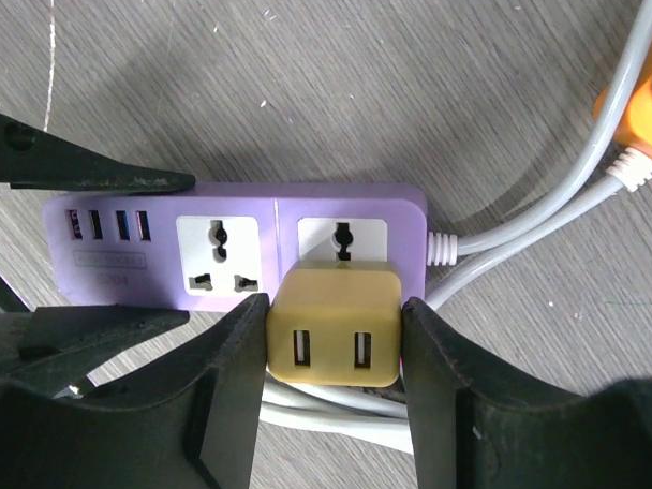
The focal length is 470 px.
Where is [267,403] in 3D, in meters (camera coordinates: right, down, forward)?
(-0.025, 0.068, 0.198)

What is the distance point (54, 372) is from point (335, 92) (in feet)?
0.462

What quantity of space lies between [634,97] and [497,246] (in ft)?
0.226

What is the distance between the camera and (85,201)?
188 mm

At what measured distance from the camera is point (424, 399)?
9.6 cm

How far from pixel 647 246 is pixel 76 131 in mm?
251

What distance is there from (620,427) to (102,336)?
166 mm

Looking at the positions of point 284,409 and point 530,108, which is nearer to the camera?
point 530,108

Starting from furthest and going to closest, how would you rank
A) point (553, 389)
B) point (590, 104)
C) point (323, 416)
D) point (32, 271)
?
point (32, 271), point (323, 416), point (590, 104), point (553, 389)

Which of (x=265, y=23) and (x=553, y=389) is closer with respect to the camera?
(x=553, y=389)

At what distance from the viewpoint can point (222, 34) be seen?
0.189 metres

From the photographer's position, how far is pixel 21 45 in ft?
0.681

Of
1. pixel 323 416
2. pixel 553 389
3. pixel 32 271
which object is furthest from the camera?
pixel 32 271

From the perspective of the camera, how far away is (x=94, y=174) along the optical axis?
15.2 cm

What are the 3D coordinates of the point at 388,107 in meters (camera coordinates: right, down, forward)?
(0.025, -0.054, 0.185)

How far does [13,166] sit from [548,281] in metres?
0.193

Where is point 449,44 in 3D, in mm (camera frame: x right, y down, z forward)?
(47, -76, 174)

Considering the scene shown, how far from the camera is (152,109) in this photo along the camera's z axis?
0.670 feet

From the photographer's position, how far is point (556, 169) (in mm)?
179

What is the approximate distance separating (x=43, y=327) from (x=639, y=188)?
0.227 metres

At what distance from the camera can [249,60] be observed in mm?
190

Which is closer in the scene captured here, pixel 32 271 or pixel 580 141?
pixel 580 141

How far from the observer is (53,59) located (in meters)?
0.206
